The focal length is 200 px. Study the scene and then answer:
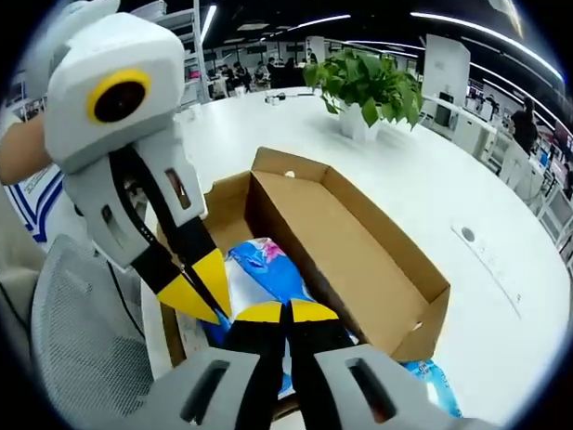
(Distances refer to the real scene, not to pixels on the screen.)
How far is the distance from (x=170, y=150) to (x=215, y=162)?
1.455ft

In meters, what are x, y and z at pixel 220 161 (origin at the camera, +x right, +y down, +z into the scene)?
(-0.183, -0.150, 0.509)

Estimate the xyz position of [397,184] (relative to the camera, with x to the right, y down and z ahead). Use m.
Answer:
(0.256, -0.071, 0.399)

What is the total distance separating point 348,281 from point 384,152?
0.482 meters

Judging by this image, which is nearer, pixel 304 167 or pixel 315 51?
pixel 304 167

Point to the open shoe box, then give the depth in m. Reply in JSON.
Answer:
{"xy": [359, 245], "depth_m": 0.240}

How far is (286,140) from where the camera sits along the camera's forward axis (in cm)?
57.4

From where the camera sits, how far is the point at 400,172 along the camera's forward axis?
434 mm

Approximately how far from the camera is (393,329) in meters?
0.135

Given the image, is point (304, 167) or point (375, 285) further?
point (304, 167)

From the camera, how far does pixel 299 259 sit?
0.199 meters

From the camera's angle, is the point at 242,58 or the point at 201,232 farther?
the point at 242,58

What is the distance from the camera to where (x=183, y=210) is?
10.2cm

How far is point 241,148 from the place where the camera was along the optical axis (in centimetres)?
55.8

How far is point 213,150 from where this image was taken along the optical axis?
1.856 feet

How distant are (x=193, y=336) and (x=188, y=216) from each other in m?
0.125

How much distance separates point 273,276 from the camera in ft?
0.471

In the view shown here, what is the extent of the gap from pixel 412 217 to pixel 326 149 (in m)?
0.303
